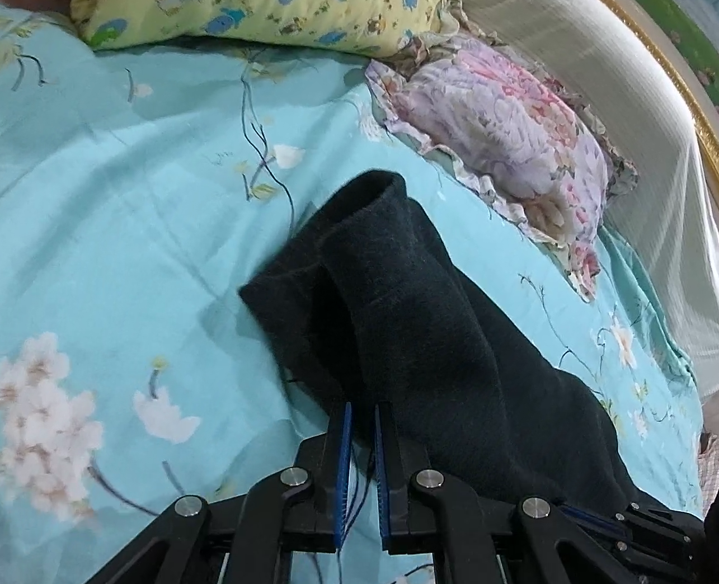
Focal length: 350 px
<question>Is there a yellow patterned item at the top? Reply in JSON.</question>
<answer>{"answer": "yes"}</answer>
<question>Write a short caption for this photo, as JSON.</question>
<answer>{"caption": "A black gripper near a crumpled dark cloth on a floral bedsheet"}</answer>
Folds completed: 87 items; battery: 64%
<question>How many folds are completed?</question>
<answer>87 items have been folded.</answer>
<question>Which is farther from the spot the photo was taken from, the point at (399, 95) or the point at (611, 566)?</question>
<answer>point at (399, 95)</answer>
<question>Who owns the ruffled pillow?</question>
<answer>Can't tell from the photo.</answer>
